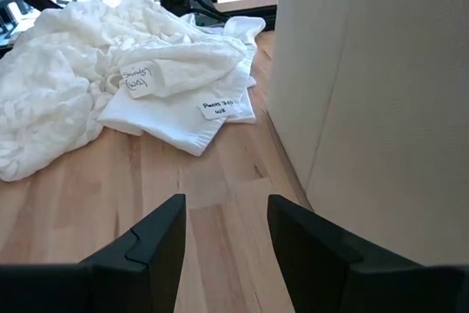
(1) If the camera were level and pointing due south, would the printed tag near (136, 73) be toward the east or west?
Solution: east
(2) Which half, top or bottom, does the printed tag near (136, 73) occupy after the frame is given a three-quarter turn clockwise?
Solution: bottom
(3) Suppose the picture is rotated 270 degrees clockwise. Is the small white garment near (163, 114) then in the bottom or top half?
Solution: bottom
